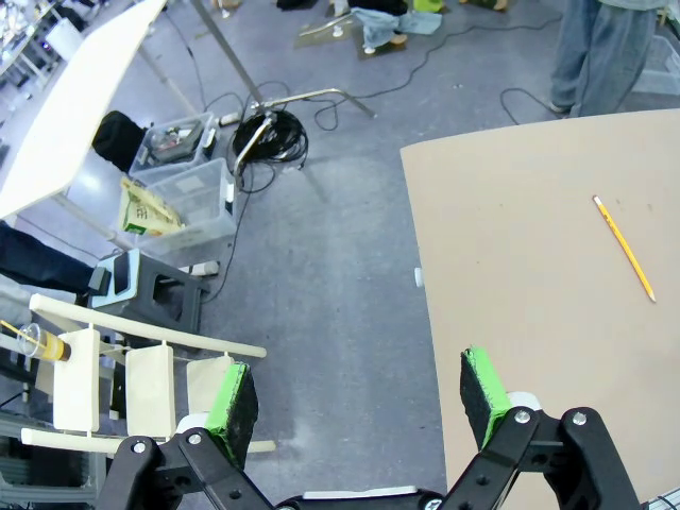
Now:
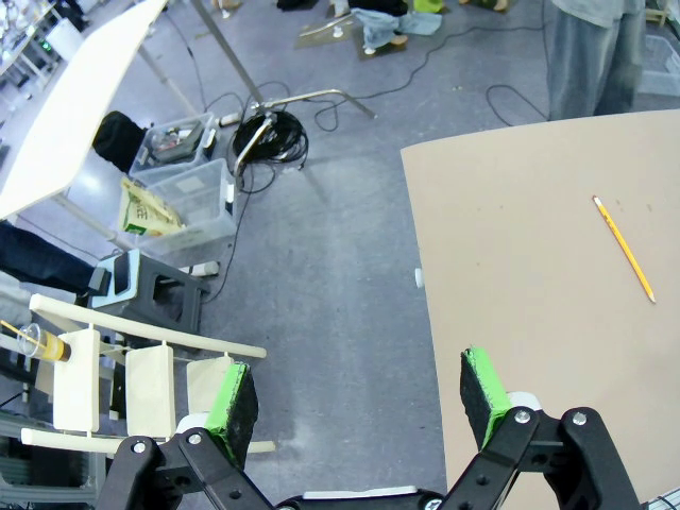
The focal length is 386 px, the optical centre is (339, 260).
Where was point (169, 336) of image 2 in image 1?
[169, 335]
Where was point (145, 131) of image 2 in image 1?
[144, 130]
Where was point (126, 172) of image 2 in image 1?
[126, 172]
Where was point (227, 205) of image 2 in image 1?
[227, 205]
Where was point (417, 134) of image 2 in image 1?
[416, 133]
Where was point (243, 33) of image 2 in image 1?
[243, 32]
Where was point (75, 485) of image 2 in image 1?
[76, 484]
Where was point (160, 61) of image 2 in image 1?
[160, 60]
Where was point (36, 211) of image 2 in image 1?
[36, 211]
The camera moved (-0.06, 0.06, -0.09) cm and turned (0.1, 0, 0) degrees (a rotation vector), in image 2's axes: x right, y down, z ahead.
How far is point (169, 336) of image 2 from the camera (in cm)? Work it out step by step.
In image 1: (169, 335)
Lens distortion: too large to triangulate
Depth ≈ 116.8 cm
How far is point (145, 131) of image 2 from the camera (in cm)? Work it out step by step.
In image 1: (144, 130)
Lens distortion: too large to triangulate
Depth ≈ 209.5 cm
